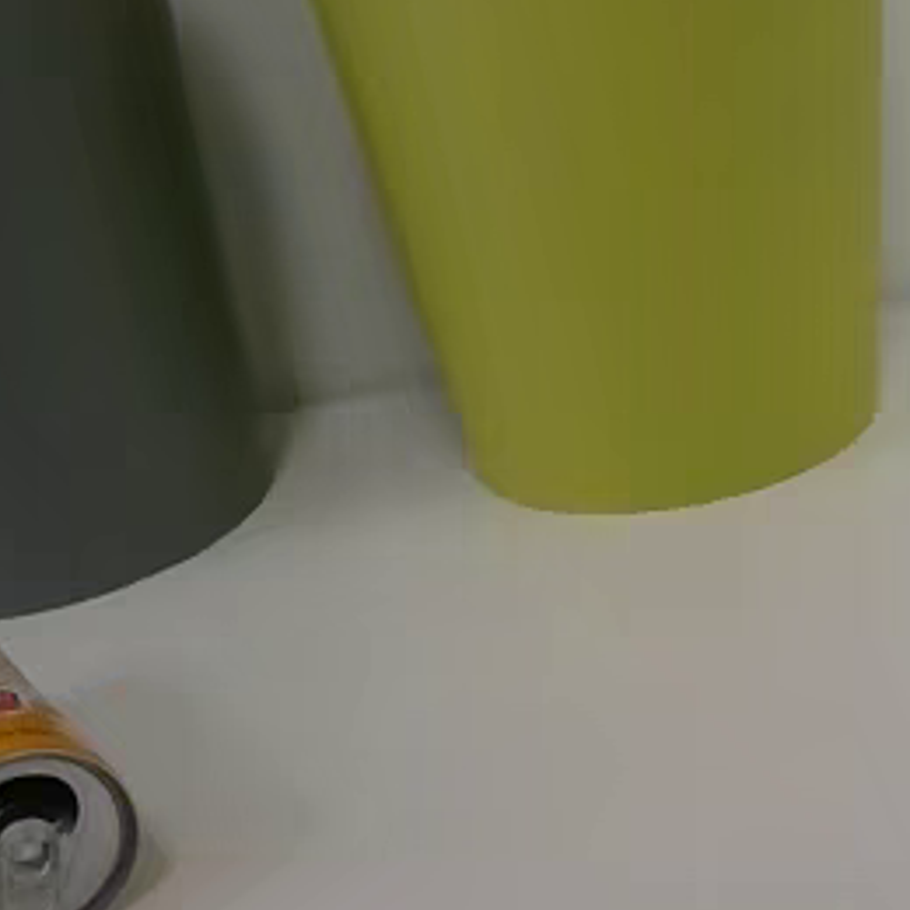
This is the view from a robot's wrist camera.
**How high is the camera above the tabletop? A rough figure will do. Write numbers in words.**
Twenty centimetres.

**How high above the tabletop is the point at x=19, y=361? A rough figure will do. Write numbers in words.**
Nine centimetres.

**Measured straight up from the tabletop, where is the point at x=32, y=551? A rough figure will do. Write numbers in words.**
Two centimetres.

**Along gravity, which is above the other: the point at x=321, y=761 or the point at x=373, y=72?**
The point at x=373, y=72.

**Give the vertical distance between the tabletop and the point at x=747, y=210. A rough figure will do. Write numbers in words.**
Nine centimetres.

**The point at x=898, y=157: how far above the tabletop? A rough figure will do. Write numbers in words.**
Six centimetres.

